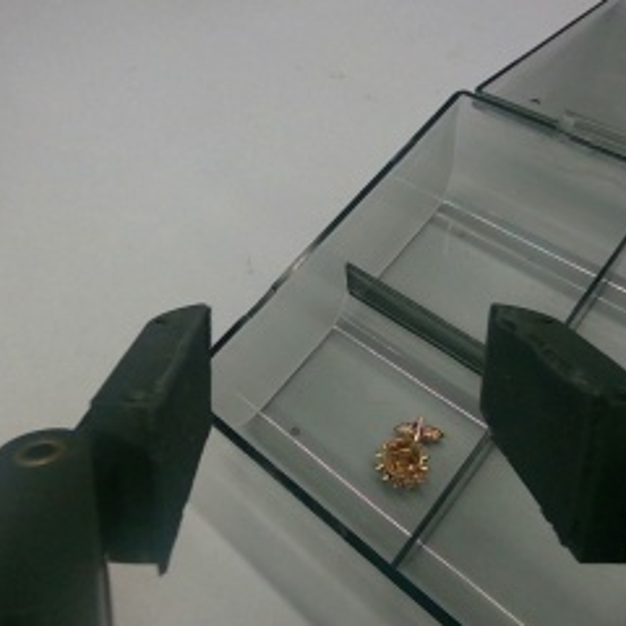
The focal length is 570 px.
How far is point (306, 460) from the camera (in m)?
0.17
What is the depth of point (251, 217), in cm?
21.7
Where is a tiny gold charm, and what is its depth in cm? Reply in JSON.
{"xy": [402, 455], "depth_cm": 15.9}
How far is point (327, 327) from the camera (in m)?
0.18
